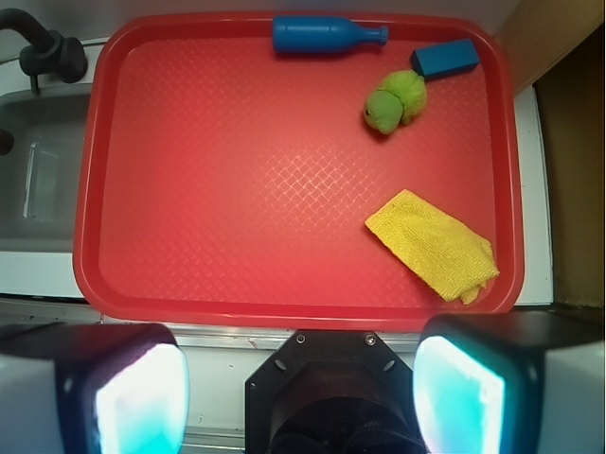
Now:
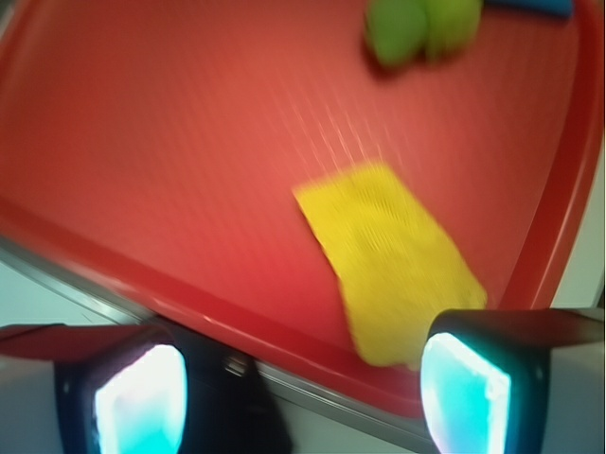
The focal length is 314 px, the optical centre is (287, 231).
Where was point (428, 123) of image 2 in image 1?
[416, 157]
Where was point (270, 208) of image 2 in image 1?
[342, 235]
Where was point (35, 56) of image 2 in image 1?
[141, 181]
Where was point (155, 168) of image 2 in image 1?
[260, 233]
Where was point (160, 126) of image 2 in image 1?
[254, 206]
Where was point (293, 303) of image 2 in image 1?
[377, 289]
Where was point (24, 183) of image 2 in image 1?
[163, 271]
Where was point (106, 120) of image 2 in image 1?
[215, 212]
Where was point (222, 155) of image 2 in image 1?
[302, 212]
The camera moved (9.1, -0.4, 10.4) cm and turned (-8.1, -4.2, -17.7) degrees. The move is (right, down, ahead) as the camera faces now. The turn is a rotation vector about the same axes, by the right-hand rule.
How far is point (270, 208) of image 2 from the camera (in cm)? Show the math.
In image 1: (342, 235)
Lens distortion: small
With the camera's turn undone = (342, 235) rotated by (8.1, 4.2, 17.7) degrees = (369, 211)
Parallax in x = 369 - 270 = 99 px
Pixels from centre = 369 - 287 = 82 px
Depth = (focal length * move right - pixels from centre * move ahead) / parallax = (314 * 9.1 - 82 * 10.4) / 99 = (2857.4 - 852.8) / 99 = 2004.6 / 99 = 20.2 cm
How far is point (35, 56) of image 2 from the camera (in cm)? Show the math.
In image 1: (141, 181)
Lens distortion: too large to triangulate
Estimated depth: about 21.2 cm
